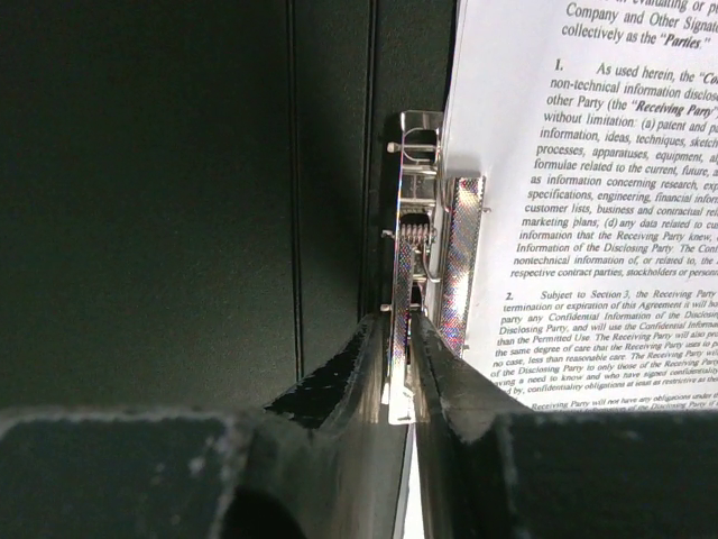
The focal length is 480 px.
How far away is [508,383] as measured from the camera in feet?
0.548

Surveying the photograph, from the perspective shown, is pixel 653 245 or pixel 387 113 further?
pixel 653 245

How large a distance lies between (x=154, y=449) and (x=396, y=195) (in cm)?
11.1

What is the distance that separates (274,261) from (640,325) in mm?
128

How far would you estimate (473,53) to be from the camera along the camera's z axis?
12.1 centimetres

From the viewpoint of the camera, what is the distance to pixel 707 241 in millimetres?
152

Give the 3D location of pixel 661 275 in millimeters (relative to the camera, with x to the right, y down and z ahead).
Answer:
(103, 2, 155)

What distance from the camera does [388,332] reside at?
15.4 cm

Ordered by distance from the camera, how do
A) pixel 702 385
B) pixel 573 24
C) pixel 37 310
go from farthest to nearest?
pixel 702 385 → pixel 37 310 → pixel 573 24

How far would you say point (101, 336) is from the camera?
152mm

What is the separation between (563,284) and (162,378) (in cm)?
13.4

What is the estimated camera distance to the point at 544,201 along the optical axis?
0.458ft

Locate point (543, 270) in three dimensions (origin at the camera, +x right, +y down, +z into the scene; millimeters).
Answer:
(59, 0, 149)

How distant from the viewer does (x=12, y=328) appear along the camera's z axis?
0.149m

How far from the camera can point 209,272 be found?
14.5 centimetres

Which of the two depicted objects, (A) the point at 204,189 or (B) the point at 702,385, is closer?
(A) the point at 204,189

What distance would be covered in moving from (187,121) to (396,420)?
0.113 m
